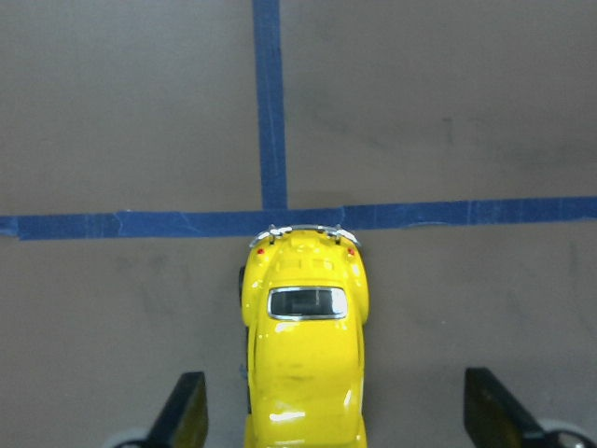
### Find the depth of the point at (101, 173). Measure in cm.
16.9 cm

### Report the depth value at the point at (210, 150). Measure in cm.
16.8 cm

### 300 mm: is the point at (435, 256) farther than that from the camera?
nope

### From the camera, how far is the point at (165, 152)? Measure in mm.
168 mm

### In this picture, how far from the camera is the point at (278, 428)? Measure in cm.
14.1 cm

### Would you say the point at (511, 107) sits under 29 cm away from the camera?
yep

